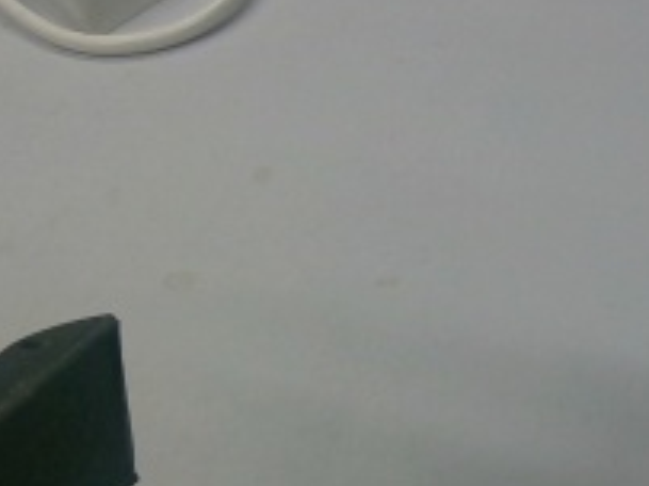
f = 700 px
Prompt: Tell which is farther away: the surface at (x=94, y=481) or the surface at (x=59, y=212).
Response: the surface at (x=59, y=212)

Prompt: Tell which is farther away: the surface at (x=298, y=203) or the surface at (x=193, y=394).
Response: the surface at (x=298, y=203)

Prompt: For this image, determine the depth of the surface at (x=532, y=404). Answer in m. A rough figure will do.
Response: roughly 0.15 meters

